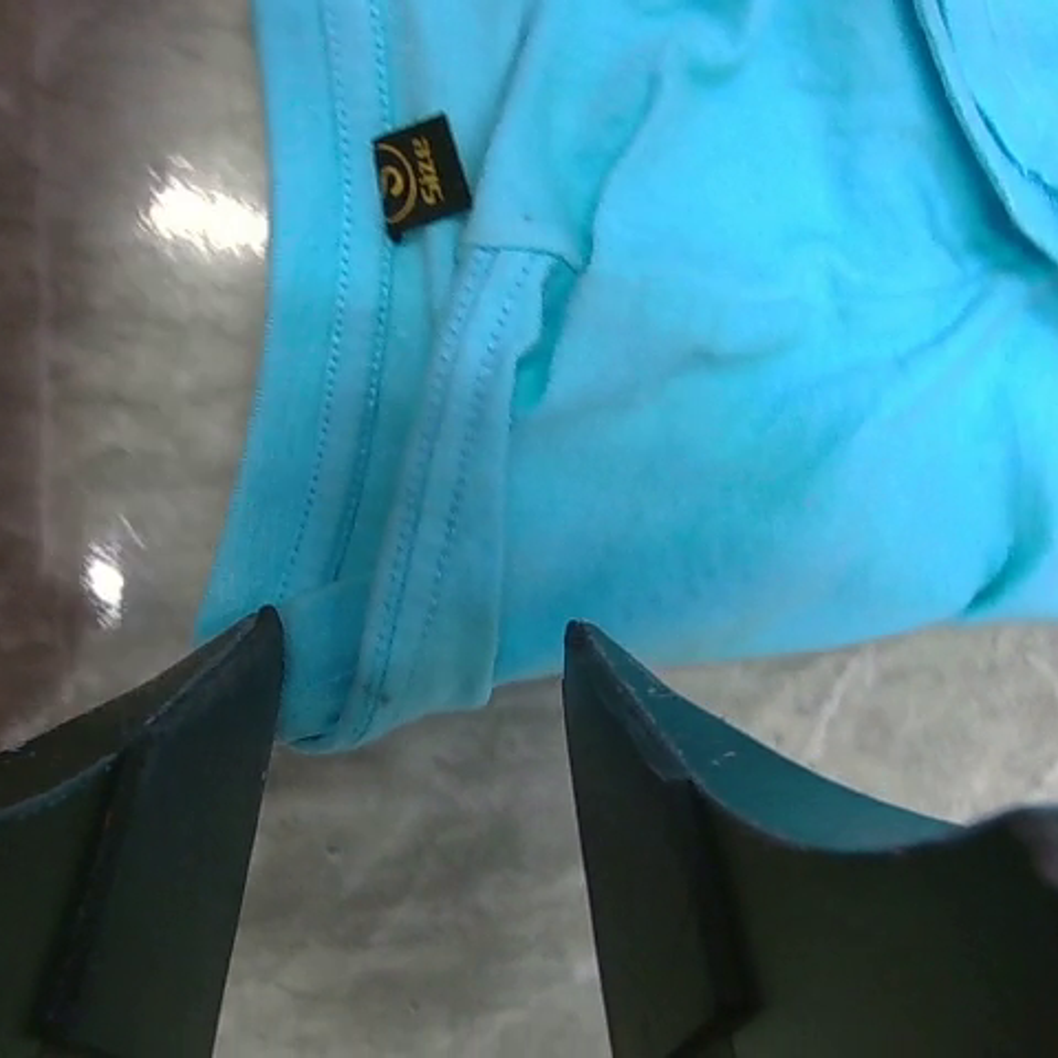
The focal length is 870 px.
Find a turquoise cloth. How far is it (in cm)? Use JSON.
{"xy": [774, 362], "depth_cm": 17.4}
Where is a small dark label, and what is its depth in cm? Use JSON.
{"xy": [417, 159], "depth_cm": 15.2}
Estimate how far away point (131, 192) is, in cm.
14.8
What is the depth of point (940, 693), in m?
0.207
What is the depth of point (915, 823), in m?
0.071
